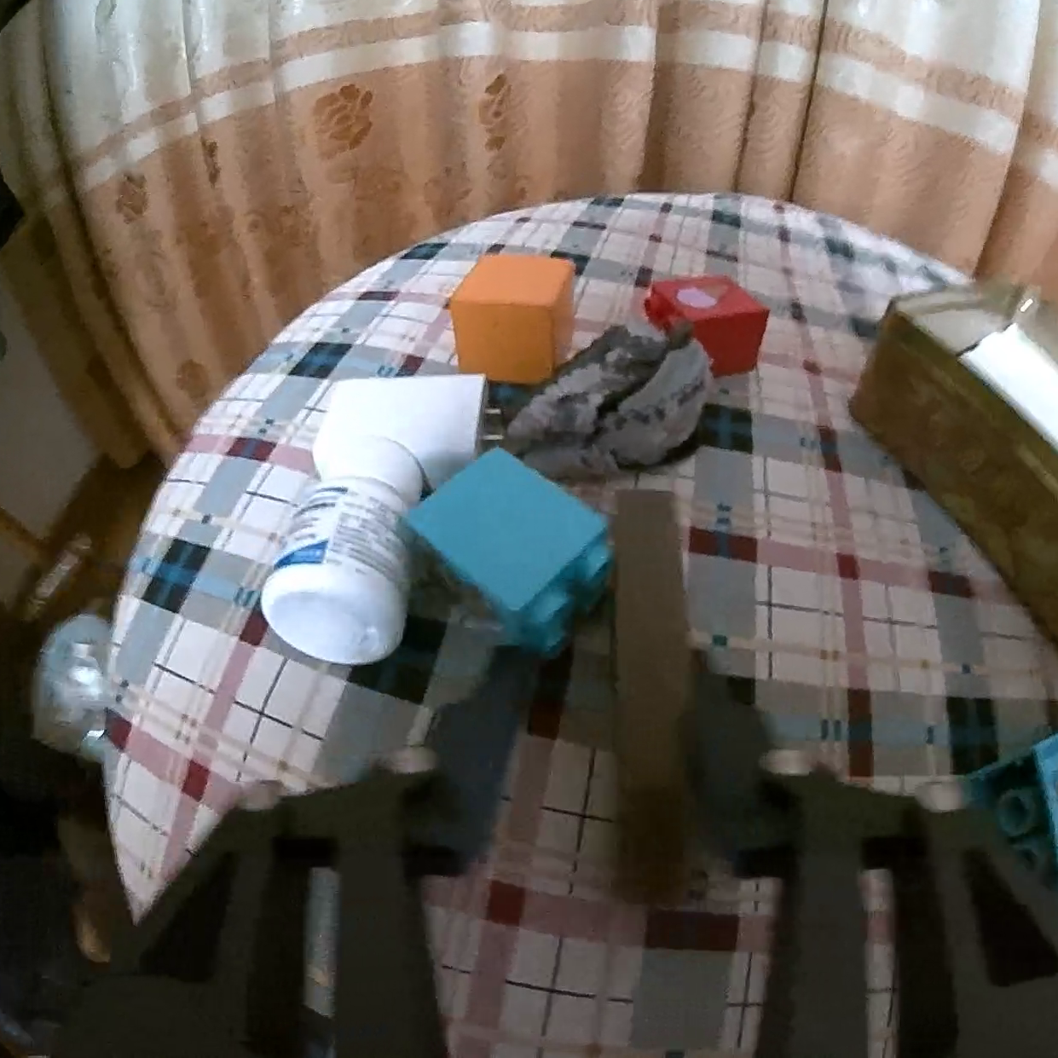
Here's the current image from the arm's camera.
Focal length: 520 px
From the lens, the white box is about 15.0 centimeters away.
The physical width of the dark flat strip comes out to 1.5 centimeters.
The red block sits 17.8 centimeters from the camera.
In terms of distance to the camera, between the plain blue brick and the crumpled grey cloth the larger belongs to the crumpled grey cloth.
